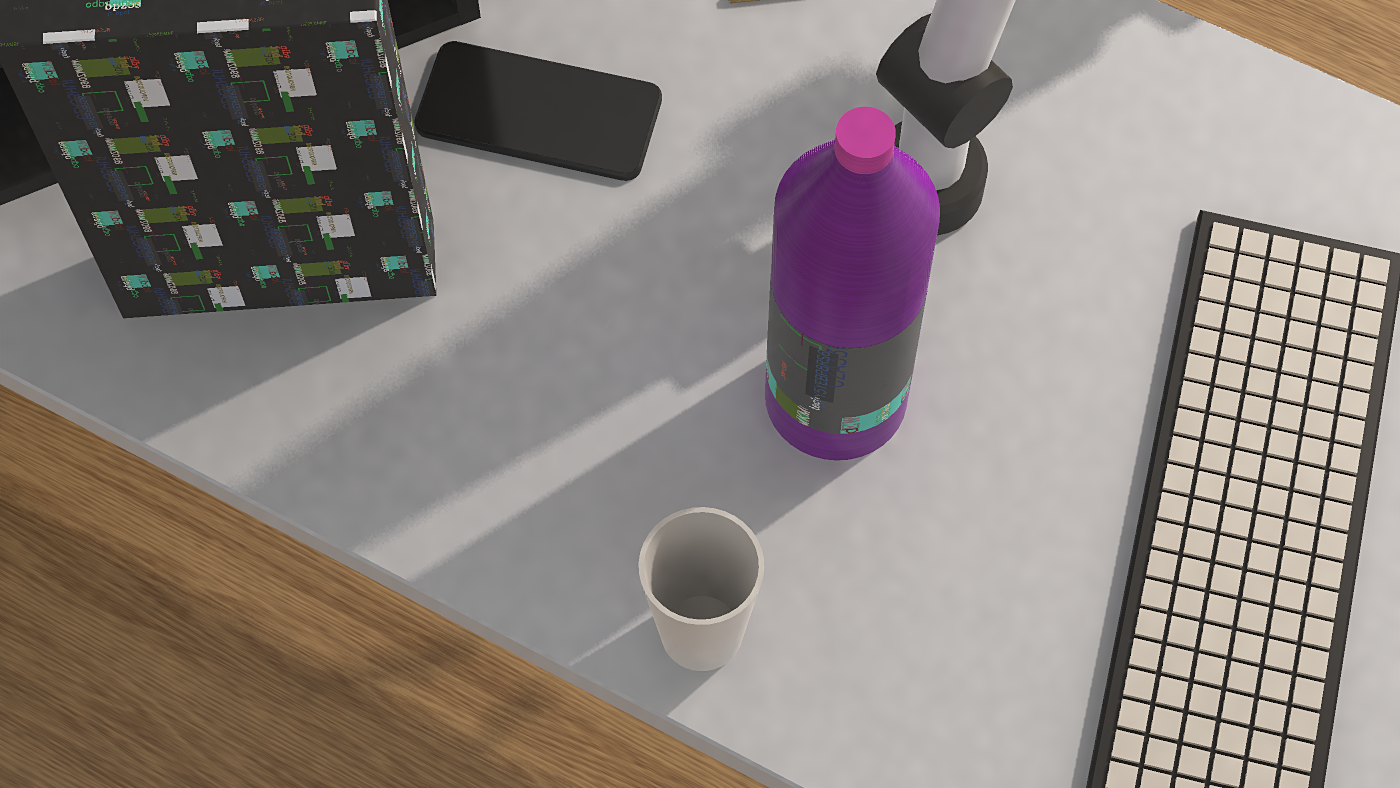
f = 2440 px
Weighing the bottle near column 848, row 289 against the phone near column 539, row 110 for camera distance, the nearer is the bottle.
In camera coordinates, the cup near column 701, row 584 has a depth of 143 cm.
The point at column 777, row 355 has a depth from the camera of 141 cm.
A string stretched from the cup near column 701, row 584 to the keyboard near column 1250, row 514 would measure 33 cm.
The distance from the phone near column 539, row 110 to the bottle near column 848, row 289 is 37 cm.
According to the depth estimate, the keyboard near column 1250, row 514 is 145 cm from the camera.
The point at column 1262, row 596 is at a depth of 143 cm.
